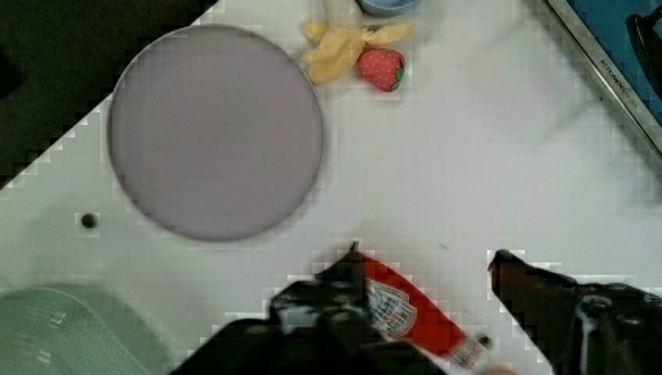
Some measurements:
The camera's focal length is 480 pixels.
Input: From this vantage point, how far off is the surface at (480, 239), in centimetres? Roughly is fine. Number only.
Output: 60
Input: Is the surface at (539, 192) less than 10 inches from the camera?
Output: no
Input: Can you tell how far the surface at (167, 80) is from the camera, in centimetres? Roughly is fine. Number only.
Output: 53
